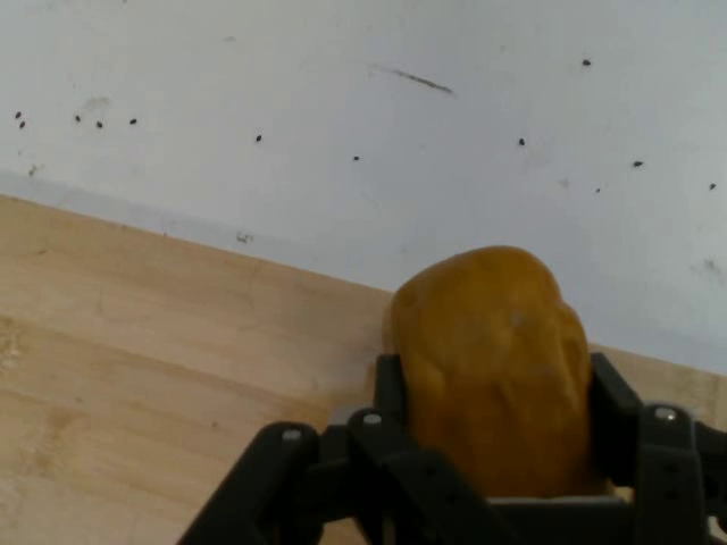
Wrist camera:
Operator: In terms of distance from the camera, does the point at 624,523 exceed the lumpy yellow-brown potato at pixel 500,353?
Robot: no
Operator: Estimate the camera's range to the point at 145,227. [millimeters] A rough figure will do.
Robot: 285
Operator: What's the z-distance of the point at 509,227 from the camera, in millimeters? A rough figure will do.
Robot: 269
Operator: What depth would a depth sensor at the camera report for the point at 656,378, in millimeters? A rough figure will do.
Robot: 225
